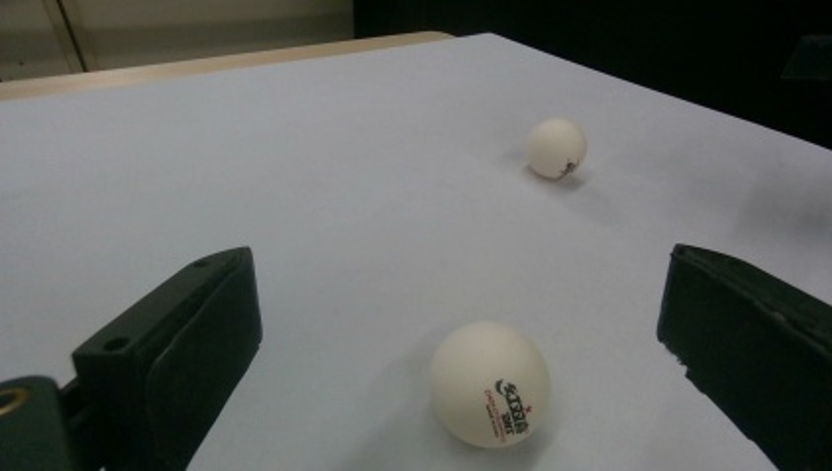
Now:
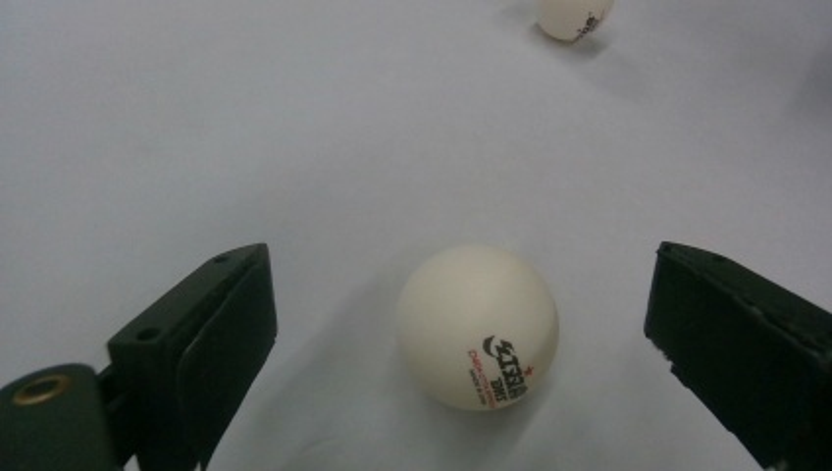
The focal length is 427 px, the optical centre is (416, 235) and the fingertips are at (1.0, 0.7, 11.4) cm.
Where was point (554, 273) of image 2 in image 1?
[549, 354]
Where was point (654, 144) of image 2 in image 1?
[626, 257]
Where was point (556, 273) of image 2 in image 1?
[551, 354]
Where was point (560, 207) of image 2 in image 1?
[552, 303]
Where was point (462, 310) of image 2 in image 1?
[478, 363]
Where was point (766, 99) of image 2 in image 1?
[713, 222]
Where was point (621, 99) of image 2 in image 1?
[597, 222]
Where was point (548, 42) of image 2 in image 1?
[538, 179]
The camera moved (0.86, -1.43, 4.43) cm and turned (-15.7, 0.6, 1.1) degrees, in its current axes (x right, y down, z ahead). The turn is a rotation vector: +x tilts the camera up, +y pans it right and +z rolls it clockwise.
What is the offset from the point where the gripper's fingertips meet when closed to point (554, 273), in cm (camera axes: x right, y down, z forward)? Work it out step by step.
Match in image 1: (549, 354)
Lens distortion: small
Without the rotation = (549, 354) rotated by (15.7, -0.6, -1.1) degrees = (540, 231)
Disparity in y = 231 − 273 = -42 px
Pixels from centre = 231 − 235 = -4 px
Depth = (focal length × move down − pixels from centre × move ahead) ÷ disparity = (427 × (-1.43) − (-4) × 4.43) ÷ (-42) = (-610.61 − (-17.72)) ÷ (-42) = -592.89 ÷ (-42) = 14.1 cm
Right of the camera = (x − centre x) × depth ÷ focal length = (554 − 416) × 14.1 ÷ 427 = 4.6 cm
Down from the camera = (y − centre y) × depth ÷ focal length = (273 − 235) × 14.1 ÷ 427 = 1.3 cm
Offset = (right, down, depth) − fingertips = (4.6, 1.3, 14.1) − (1.0, 0.7, 11.4) = (3.6, 0.6, 2.7) cm
Between the fingers? no
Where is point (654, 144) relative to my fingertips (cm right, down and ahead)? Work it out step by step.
Match in image 1: (626, 257)
Lens distortion: small
Without the rotation = (626, 257) rotated by (15.7, -0.6, -1.1) degrees = (625, 134)
Disparity in x = 625 − 654 = -29 px
Pixels from centre = 625 − 416 = 209 px
Depth = (focal length × move right − pixels from centre × move ahead) ÷ disparity = (427 × 0.86 − 209 × 4.43) ÷ (-29) = (367.22 − 925.87) ÷ (-29) = -558.65 ÷ (-29) = 19.3 cm
Right of the camera = (x − centre x) × depth ÷ focal length = (654 − 416) × 19.3 ÷ 427 = 10.8 cm
Down from the camera = (y − centre y) × depth ÷ focal length = (144 − 235) × 19.3 ÷ 427 = -4.1 cm
Offset = (right, down, depth) − fingertips = (10.8, -4.1, 19.3) − (1.0, 0.7, 11.4) = (9.8, -4.8, 7.9) cm
Between the fingers? no
